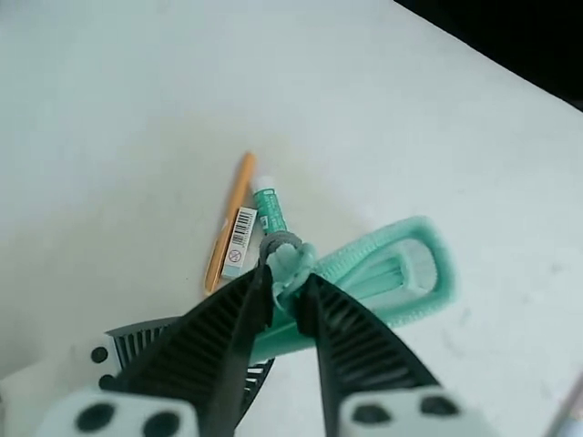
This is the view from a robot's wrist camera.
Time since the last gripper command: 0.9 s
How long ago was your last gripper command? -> My last gripper command was 0.9 s ago.
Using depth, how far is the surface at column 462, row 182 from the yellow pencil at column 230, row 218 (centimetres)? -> 20.8
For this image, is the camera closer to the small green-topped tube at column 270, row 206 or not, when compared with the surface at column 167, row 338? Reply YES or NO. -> NO.
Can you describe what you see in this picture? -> My gripper is over a pale surface with a teal object at its fingertips, and a pencil, a small block with a barcode and a little tube lie close by.
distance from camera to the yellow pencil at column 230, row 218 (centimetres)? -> 34.8
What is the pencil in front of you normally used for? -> It is normally used for writing or drawing.
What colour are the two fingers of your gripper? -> My gripper fingers are black.
